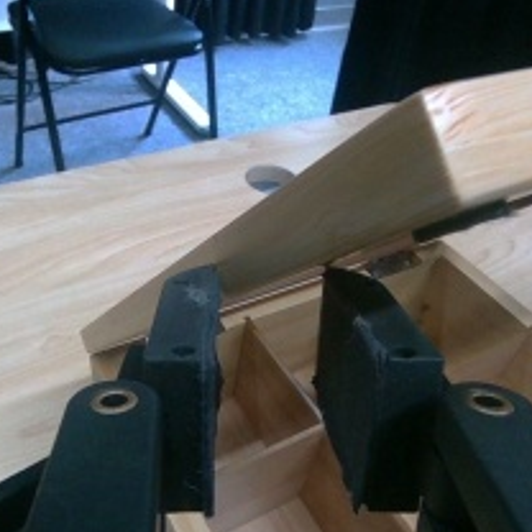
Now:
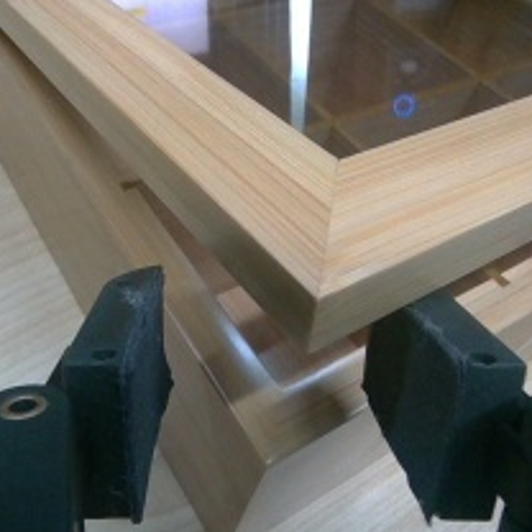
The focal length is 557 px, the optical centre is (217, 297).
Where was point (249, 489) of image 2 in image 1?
out of view
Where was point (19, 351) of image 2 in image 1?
out of view
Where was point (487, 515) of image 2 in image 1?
on the gripper
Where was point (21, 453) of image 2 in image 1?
on the gripper
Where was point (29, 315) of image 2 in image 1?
out of view
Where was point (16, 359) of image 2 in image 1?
out of view
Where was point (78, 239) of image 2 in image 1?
out of view
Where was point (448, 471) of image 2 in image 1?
on the gripper
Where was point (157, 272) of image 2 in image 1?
on the gripper
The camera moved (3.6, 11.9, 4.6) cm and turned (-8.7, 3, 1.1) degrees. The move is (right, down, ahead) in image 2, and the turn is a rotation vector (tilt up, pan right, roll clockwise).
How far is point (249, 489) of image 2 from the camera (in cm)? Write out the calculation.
Same point in image 1: out of view, so can't triangulate
Depth by eye ≈ 11.8 cm
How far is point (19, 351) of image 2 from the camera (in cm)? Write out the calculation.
Same point in image 1: out of view, so can't triangulate
Depth by eye ≈ 19.5 cm
